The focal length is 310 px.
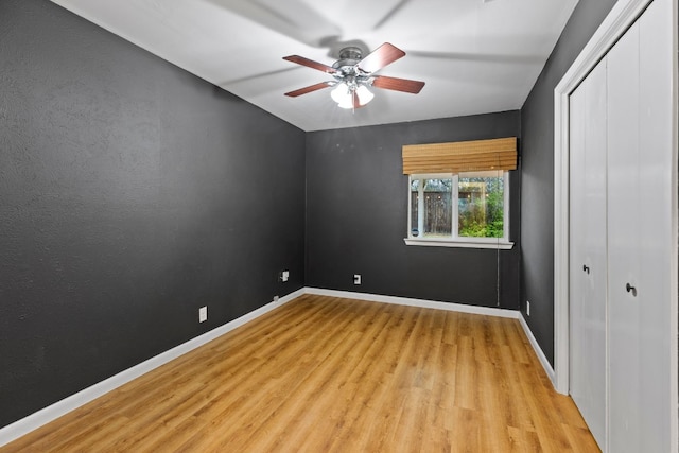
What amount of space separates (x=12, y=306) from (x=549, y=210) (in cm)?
353

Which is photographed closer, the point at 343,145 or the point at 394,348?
the point at 394,348

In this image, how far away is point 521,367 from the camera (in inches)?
97.0

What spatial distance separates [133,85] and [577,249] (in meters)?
3.27

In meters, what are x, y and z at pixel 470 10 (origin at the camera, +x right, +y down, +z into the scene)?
(0.80, -1.32, 1.87)

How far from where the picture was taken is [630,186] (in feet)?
4.24

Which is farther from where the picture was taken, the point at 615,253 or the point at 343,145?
the point at 343,145

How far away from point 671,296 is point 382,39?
2.13m

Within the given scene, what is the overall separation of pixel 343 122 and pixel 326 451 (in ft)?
12.1

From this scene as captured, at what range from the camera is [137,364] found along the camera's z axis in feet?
7.64

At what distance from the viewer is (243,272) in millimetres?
3434

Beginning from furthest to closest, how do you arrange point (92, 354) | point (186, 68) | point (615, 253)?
1. point (186, 68)
2. point (92, 354)
3. point (615, 253)

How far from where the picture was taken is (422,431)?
1.75 m

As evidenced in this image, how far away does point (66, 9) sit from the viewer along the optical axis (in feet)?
6.17

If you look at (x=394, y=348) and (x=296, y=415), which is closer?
(x=296, y=415)

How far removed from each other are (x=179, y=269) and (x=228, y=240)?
2.10ft

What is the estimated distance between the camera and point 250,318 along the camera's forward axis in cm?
351

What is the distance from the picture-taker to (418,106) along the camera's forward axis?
352 cm

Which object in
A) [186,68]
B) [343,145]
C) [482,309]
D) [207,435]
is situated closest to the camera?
[207,435]

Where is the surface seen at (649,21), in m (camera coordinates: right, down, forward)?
(1.15, -0.76, 1.14)

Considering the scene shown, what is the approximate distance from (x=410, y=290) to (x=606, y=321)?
2.65 m

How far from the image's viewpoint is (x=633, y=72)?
126 centimetres

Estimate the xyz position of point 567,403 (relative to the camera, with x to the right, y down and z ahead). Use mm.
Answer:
(1471, 1145, 1980)
